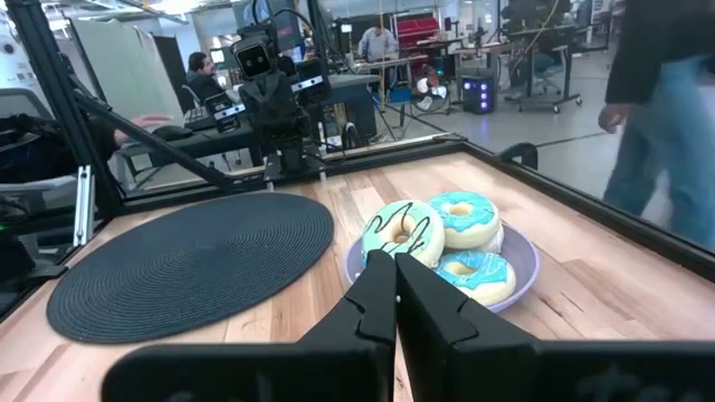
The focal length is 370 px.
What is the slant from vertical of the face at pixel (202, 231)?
88 deg.
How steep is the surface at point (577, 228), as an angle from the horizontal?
0 deg.
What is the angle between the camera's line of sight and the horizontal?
23 deg.
